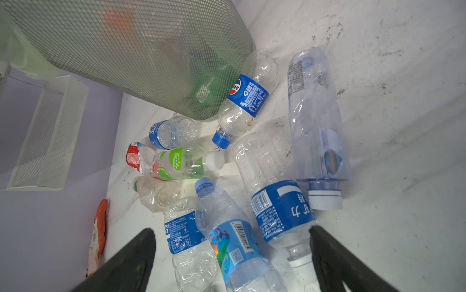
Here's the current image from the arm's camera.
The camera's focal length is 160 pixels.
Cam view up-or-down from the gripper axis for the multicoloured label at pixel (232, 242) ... Down.
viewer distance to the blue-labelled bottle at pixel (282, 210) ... 0.171 metres.
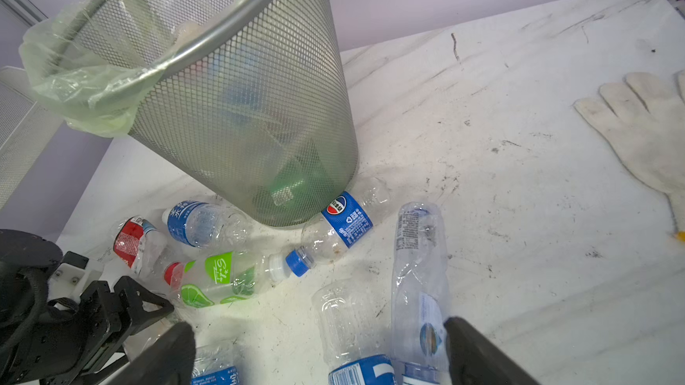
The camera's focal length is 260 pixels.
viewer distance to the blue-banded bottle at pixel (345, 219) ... 0.319 metres.
